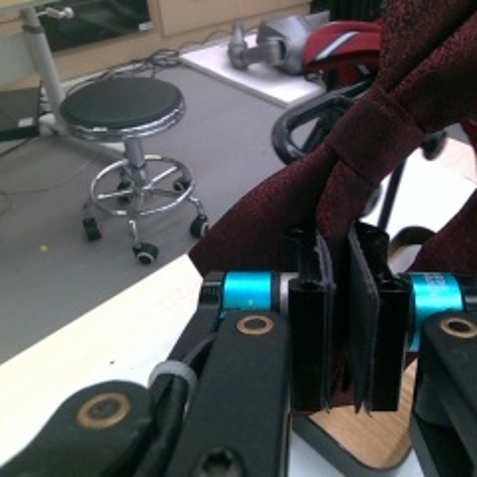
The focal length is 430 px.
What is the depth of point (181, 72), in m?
2.35
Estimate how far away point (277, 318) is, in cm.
7.3
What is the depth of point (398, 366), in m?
0.08
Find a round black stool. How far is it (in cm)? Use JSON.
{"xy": [122, 110], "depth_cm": 108.3}
